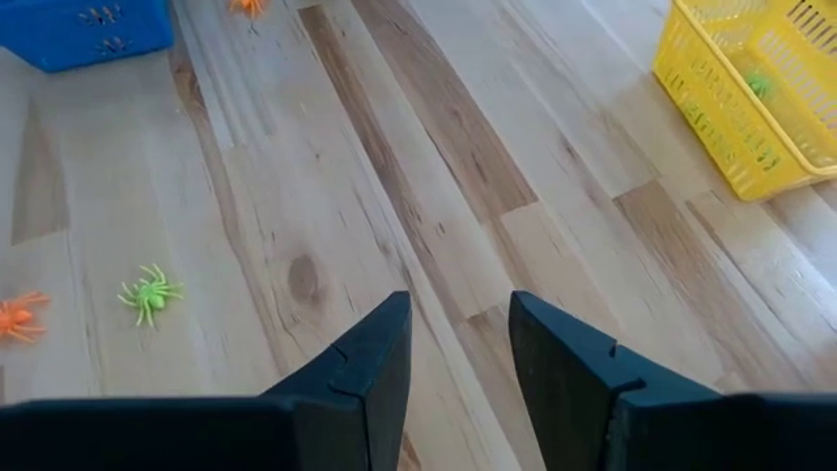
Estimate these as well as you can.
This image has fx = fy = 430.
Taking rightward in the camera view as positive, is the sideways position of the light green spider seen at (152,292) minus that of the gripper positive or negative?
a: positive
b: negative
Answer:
b
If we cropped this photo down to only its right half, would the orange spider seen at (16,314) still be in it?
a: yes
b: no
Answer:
b
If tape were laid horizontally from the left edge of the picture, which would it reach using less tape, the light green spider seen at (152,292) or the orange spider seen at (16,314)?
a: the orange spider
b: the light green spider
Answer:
a
